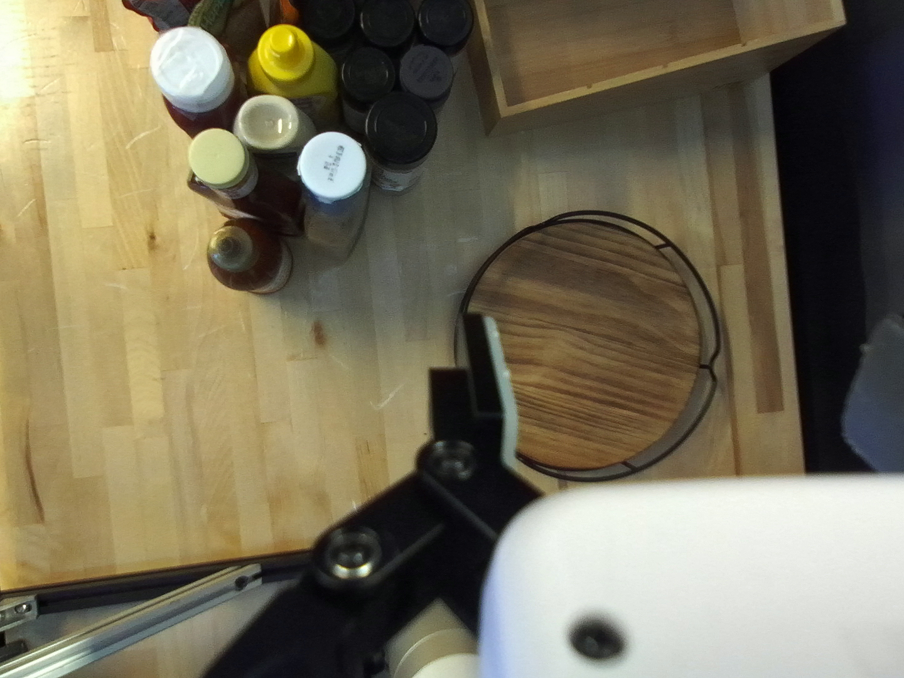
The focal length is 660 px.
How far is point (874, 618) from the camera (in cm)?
6.4
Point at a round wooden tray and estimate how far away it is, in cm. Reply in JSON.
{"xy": [581, 288], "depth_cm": 60.8}
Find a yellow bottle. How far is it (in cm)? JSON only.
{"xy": [292, 66], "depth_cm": 47.6}
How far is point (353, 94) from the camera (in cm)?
50.9
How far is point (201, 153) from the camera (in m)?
0.406
